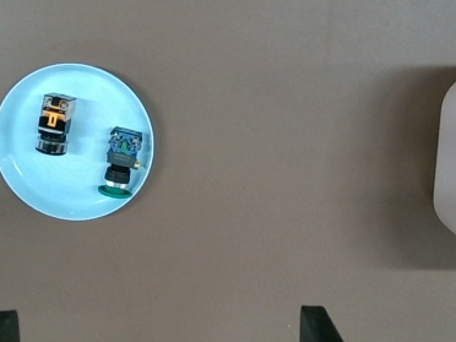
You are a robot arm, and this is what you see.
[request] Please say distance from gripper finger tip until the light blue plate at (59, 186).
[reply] 43.9 cm.
